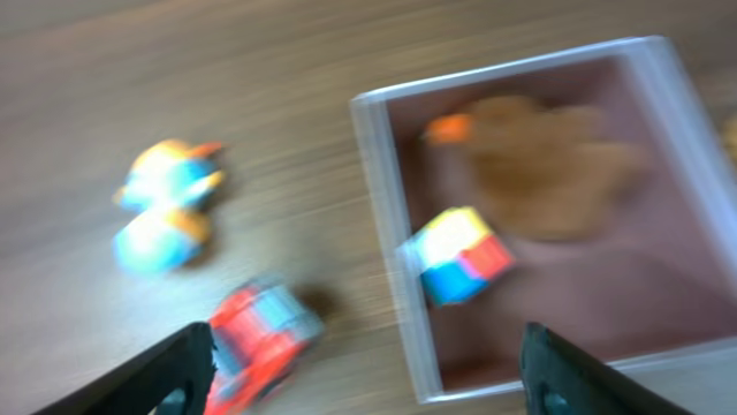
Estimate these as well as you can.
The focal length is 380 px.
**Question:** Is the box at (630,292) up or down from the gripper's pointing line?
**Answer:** down

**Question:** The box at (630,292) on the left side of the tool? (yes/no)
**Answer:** no

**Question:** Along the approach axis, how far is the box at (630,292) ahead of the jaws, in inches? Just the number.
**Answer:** 6.0

